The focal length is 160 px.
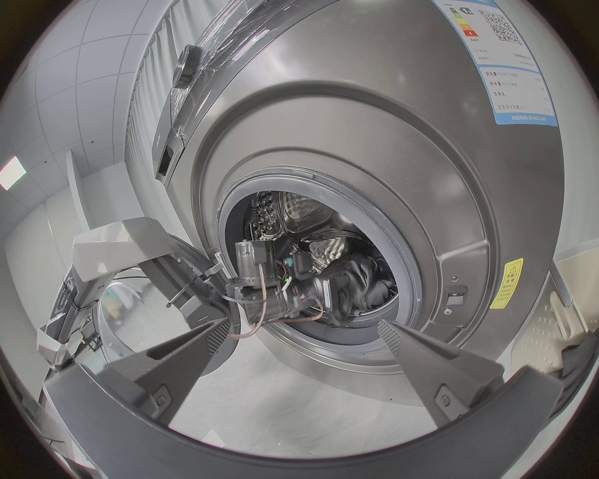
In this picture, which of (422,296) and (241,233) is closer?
(422,296)

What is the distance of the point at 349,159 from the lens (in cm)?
11.2

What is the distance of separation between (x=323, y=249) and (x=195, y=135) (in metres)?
0.472

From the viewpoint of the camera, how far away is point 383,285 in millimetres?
287

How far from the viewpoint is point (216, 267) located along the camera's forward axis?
1.079 ft

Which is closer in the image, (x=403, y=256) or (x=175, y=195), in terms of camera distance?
(x=403, y=256)

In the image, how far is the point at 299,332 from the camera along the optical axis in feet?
1.023

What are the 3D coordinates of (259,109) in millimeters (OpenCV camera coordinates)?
(-37, -116, 119)

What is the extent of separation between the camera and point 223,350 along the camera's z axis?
347 mm

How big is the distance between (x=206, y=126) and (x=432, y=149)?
225 millimetres

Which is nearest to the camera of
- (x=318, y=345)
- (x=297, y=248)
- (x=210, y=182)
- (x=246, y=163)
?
(x=246, y=163)

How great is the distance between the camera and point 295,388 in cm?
45.0

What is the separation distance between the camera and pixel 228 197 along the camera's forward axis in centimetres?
20.1

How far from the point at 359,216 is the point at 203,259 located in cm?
32.8

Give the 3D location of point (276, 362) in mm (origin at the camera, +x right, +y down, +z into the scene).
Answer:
(-102, 520, 575)

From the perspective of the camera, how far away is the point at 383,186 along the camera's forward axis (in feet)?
0.359

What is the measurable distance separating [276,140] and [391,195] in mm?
109

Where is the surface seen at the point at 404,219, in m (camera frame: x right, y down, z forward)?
(0.080, -0.015, 0.112)

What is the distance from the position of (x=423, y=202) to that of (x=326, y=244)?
440mm

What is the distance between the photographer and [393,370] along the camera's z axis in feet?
0.675

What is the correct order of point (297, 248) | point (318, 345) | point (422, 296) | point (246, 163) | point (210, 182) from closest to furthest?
point (422, 296) → point (246, 163) → point (210, 182) → point (318, 345) → point (297, 248)

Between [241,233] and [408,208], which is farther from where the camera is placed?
[241,233]

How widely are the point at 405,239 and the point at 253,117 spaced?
0.173 m
